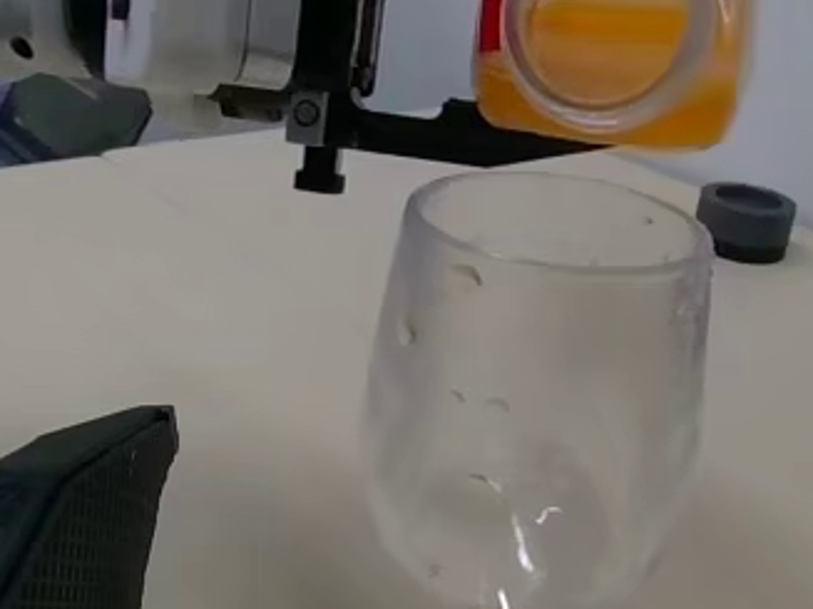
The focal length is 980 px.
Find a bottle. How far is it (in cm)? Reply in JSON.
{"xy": [612, 18], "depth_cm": 19.2}
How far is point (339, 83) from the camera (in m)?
0.24
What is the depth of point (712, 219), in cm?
66.4
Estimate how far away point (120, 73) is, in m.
0.20
